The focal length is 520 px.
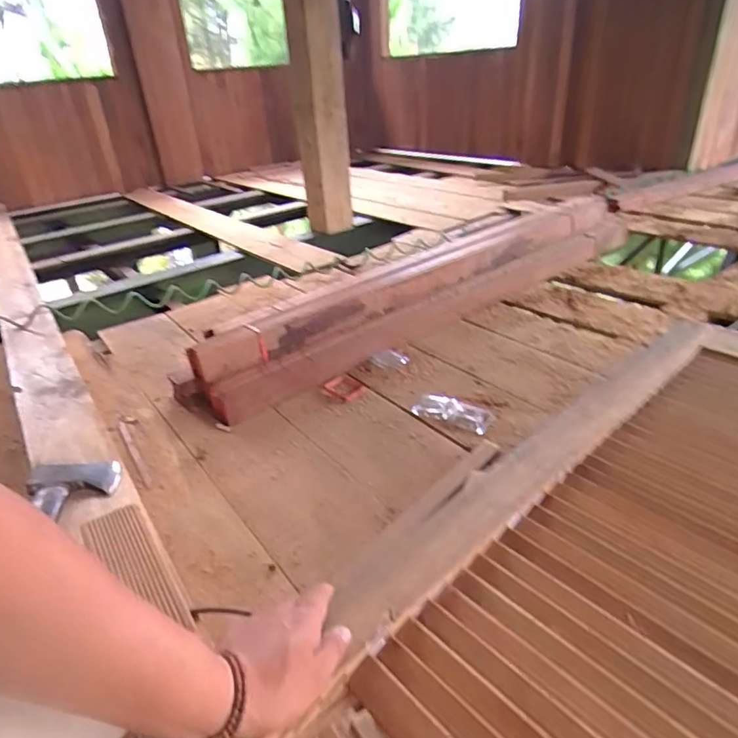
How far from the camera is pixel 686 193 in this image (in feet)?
7.78

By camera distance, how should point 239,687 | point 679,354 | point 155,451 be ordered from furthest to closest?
1. point 155,451
2. point 679,354
3. point 239,687

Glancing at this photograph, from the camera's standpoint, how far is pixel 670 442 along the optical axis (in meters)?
0.69

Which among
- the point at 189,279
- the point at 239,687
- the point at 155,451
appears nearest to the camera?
the point at 239,687

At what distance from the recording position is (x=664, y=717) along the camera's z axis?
39.3 centimetres

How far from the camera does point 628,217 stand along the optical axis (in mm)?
2122

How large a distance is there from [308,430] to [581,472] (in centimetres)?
53.8

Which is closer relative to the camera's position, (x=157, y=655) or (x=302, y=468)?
(x=157, y=655)

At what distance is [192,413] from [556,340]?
0.84 metres

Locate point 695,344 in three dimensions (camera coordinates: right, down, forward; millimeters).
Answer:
(563, -43, 900)

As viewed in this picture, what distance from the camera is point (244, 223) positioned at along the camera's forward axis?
2471mm

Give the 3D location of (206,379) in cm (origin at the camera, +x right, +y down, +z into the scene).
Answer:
(-32.3, 2.1, 102.8)

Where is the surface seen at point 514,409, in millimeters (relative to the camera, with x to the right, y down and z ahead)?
(287, 81, 1026)

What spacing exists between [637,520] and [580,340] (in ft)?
2.26

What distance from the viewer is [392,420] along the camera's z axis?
1005 mm

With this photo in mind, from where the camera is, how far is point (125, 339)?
4.615 feet

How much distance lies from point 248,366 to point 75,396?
1.087 ft

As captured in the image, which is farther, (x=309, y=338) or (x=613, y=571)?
(x=309, y=338)

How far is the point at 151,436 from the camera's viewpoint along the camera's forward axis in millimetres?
1014

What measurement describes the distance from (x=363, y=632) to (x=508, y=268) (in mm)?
1240

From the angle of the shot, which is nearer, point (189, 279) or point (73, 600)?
point (73, 600)

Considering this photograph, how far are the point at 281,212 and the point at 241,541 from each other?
230.6cm

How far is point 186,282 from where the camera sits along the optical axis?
6.273 feet
